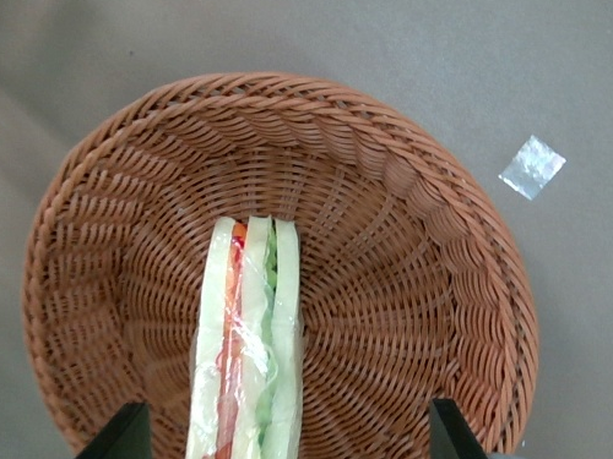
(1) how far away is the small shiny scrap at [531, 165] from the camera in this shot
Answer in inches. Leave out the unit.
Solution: 10.3
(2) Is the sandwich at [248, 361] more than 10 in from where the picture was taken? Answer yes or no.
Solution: no
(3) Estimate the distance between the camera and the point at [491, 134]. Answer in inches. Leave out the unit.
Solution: 10.3
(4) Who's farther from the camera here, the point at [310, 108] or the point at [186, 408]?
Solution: point at [186, 408]
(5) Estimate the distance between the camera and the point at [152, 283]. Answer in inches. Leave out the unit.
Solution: 12.1
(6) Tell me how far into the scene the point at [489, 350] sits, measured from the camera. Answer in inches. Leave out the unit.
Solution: 9.4
